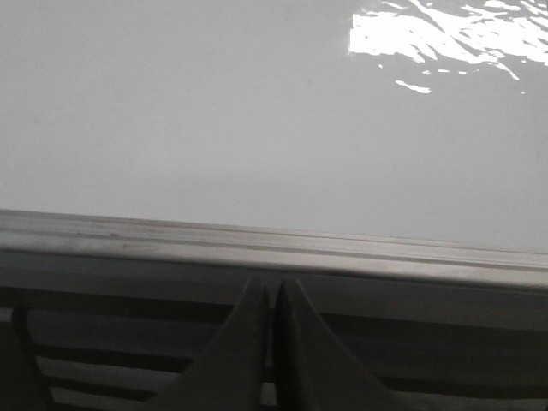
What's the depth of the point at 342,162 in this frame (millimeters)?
213 millimeters from the camera.
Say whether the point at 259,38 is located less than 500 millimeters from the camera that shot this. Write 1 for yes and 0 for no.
1
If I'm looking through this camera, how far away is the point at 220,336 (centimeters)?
Depth: 8.2 centimeters.
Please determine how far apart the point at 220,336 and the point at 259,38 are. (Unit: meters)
approx 0.178 meters
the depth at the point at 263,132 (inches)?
The camera is 8.6 inches from the point at 263,132.
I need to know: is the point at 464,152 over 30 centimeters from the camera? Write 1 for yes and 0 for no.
0
